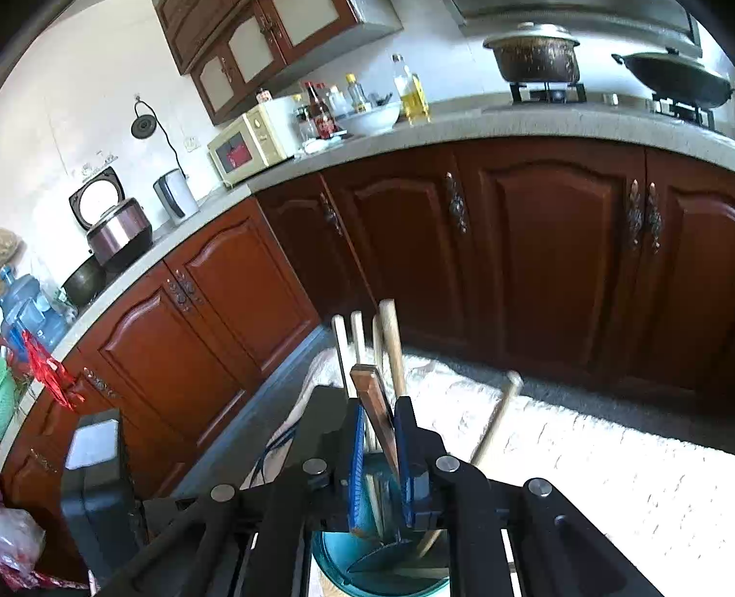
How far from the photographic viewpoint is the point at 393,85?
0.943m

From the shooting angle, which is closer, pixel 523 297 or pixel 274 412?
pixel 523 297

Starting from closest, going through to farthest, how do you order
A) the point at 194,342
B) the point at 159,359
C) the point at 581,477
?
the point at 581,477 < the point at 159,359 < the point at 194,342

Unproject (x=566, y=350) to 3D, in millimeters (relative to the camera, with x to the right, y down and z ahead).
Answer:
(549, 128, 682)

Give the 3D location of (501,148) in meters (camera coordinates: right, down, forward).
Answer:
(0.258, -0.304, 0.495)

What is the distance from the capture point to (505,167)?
20.37 inches

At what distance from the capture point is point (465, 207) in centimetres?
63.6

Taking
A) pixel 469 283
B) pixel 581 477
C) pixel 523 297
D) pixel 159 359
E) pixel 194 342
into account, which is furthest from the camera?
pixel 194 342

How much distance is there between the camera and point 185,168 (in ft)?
4.126

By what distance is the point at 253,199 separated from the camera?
3.458 ft

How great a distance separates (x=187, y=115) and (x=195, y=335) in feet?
4.020

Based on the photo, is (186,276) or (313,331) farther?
(313,331)

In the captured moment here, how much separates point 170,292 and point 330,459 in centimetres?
102.0

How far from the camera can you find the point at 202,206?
1129 millimetres

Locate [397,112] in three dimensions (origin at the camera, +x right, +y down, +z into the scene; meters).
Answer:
(0.077, -0.506, 0.690)

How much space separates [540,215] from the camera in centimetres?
53.4

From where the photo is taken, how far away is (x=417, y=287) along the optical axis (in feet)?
2.944

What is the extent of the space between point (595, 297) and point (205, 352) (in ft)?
4.028

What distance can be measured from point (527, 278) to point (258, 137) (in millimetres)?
1152

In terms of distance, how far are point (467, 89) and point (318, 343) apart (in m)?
1.274

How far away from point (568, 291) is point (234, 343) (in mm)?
1121

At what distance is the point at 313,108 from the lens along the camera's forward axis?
977 mm

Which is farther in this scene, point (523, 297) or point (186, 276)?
point (186, 276)
